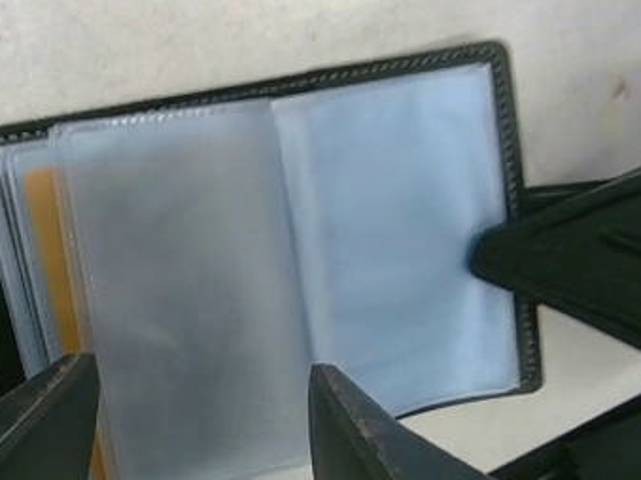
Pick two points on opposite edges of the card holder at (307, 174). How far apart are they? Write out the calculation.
True span: about 10.0 cm
Edges: (209, 92), (279, 468)
Span in the image = sqrt((279 - 209)^2 + (468 - 92)^2) = 382 px
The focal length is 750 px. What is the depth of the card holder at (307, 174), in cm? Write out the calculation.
Depth = focal length * true span / span in the image = 750 * 10.0 / 382 = 19.6 cm
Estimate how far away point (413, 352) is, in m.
0.211
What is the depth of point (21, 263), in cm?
17.6
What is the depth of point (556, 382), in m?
0.248
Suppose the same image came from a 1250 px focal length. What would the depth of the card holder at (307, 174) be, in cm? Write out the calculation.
Depth = focal length * true span / span in the image = 1250 * 10.0 / 382 = 32.7 cm
